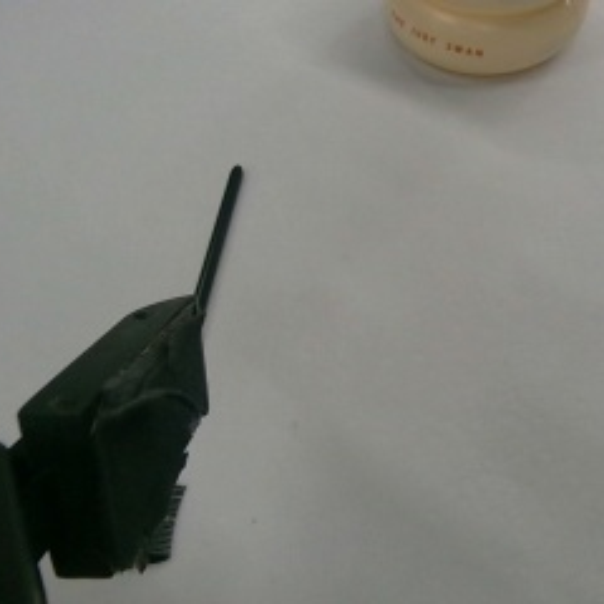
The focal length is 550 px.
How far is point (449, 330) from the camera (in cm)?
20.8
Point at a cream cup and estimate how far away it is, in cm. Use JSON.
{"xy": [486, 33], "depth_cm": 24.7}
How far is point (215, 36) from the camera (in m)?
0.297
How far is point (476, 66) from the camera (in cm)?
26.0
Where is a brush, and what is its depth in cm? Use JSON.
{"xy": [215, 245], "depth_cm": 23.0}
